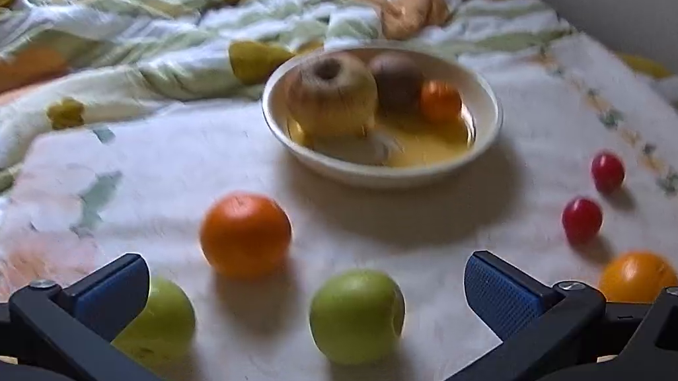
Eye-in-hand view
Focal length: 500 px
[request] To put the white bowl near (476,94) at the image centre by sliding the object itself, should it move left or right?
[reply] left
[request] If a marble started at the white bowl near (476,94) and rolled straight toward the right edge of the photo, would it cross the photo's centre line?
[reply] no
